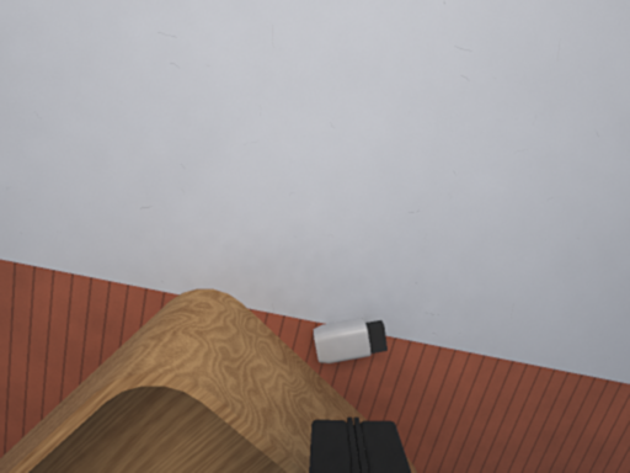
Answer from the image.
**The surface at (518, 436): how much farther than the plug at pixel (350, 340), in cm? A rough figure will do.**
5cm.

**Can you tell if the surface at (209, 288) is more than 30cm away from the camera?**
No.

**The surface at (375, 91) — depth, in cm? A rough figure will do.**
19cm.

